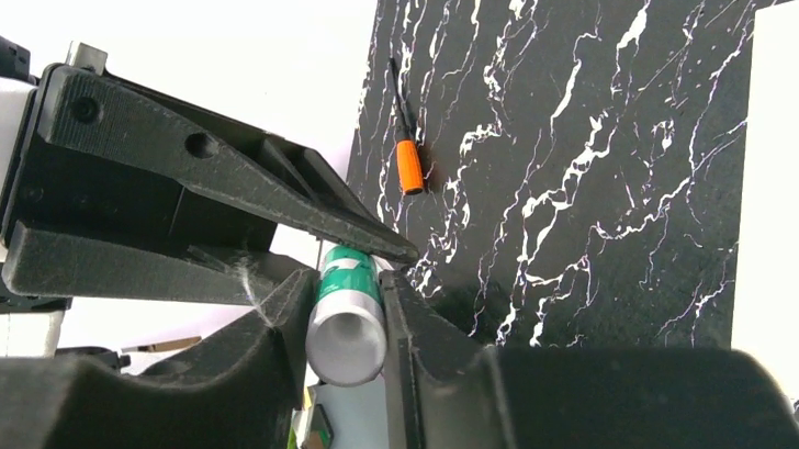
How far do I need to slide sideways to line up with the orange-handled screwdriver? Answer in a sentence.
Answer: It comes to 5.8 cm to the right.
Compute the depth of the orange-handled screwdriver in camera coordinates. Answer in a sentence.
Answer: The depth is 56.2 cm.
